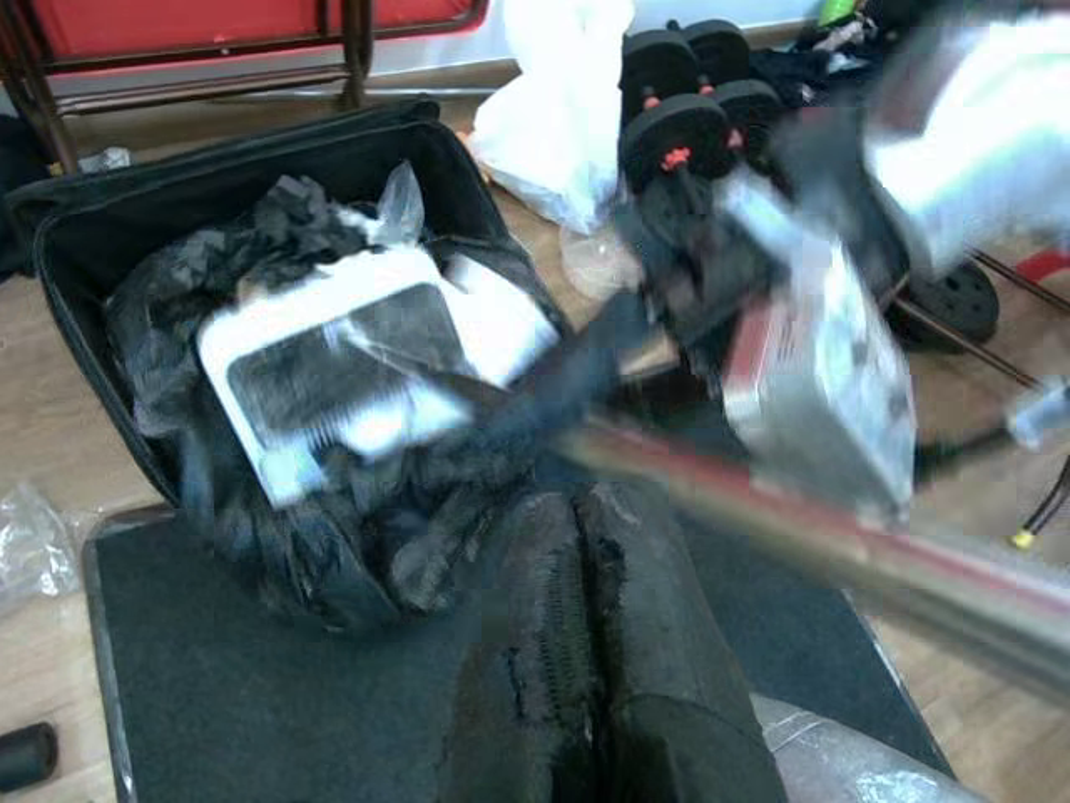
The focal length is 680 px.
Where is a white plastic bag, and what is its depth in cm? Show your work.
Pixel: (544, 138)
Edges: (482, 104), (618, 118)
Span in pixels = √((618 − 482)² + (118 − 104)²) = 137 px
Real span ≈ 21.8 cm
Depth = focal length × real span ÷ span in pixels = 680 × 21.8 ÷ 137 = 108.2 cm
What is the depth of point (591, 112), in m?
1.067
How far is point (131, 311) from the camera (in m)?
0.661
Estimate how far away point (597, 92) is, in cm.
105.2
